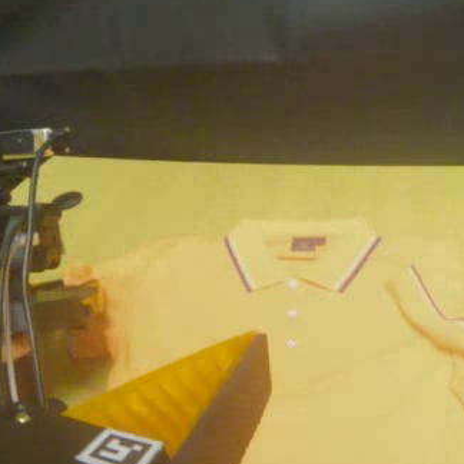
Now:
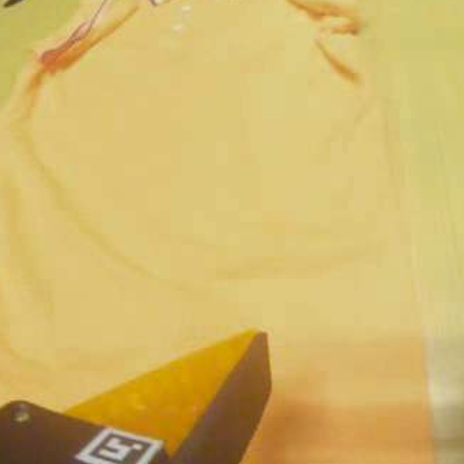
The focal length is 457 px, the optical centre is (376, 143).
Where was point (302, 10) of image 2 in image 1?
[426, 339]
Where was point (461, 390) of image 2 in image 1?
out of view
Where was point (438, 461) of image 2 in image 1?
out of view
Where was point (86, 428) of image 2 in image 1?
on the gripper
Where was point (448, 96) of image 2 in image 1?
out of view
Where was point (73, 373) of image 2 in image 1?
out of view
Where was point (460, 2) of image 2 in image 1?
out of view
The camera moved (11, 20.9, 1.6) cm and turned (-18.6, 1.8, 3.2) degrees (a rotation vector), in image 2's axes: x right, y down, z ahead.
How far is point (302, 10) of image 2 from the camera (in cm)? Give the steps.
In image 1: (426, 339)
Lens distortion: too large to triangulate
Estimated depth: about 41.2 cm
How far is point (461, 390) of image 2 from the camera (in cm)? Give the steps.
In image 1: out of view, so can't triangulate
Estimated depth: about 17.6 cm
